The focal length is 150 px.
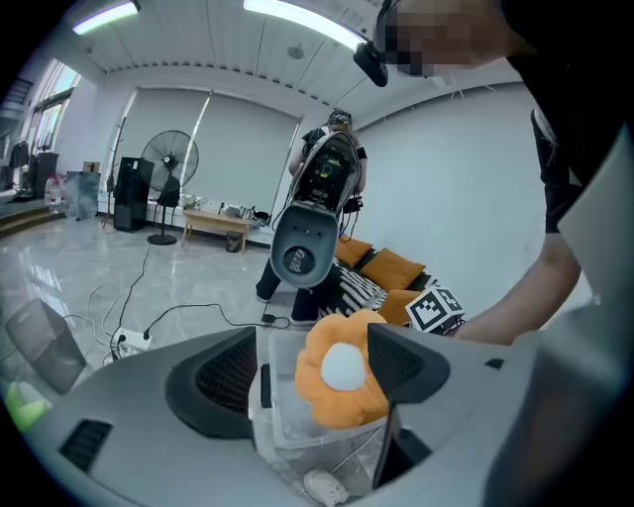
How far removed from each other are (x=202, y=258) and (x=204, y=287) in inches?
24.12

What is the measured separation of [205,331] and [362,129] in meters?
3.578

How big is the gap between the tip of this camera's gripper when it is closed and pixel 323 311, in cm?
125.5

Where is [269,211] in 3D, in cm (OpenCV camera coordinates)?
(-75.8, -79.4, 261.3)

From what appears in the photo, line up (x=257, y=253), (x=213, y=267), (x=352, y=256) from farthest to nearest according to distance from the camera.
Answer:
(x=257, y=253) → (x=352, y=256) → (x=213, y=267)

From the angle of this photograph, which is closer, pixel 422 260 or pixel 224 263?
pixel 422 260

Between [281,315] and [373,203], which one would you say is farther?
[373,203]

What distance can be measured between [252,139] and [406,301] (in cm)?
305.9

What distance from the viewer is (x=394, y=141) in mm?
1602

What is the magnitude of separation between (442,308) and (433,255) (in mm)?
1265

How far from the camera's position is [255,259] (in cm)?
201.6

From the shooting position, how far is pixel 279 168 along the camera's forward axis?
7.986 ft

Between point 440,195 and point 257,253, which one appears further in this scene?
point 257,253

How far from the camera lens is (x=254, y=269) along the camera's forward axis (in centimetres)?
172.6

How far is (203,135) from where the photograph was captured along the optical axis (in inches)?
69.22

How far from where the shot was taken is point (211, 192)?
2.148 m

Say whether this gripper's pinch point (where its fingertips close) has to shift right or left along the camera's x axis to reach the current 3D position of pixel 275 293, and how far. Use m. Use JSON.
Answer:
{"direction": "left", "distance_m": 0.350}

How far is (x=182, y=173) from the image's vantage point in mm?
1855

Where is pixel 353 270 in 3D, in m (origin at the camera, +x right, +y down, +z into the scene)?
(0.431, 0.167, 1.509)

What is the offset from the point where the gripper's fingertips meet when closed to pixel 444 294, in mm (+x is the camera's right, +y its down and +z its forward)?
(238, 21, 109)

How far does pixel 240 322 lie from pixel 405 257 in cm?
155.7

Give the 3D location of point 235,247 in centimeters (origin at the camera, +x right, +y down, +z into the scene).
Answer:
(-110.5, -11.3, 203.0)

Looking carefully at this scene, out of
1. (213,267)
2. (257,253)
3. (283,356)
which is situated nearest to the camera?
(283,356)

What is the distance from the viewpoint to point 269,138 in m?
2.180

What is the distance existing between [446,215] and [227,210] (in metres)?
2.921

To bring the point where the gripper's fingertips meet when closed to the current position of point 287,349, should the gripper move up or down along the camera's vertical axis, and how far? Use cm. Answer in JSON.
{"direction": "down", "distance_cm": 37.0}

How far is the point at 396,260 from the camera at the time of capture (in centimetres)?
126.0
